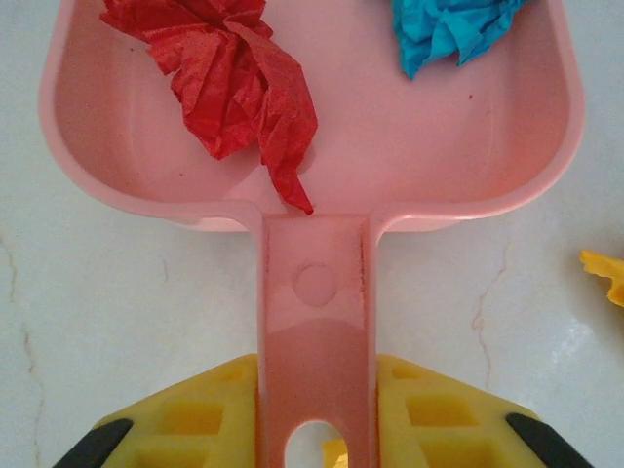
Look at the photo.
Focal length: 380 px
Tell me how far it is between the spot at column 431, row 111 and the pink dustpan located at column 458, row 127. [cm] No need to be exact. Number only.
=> 1
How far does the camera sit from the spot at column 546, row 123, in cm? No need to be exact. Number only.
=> 10
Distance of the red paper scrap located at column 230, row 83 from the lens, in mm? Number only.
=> 112
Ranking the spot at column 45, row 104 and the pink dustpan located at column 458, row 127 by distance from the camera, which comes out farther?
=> pink dustpan located at column 458, row 127
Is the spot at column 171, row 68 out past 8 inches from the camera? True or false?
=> False.
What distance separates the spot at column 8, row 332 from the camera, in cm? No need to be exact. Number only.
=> 14
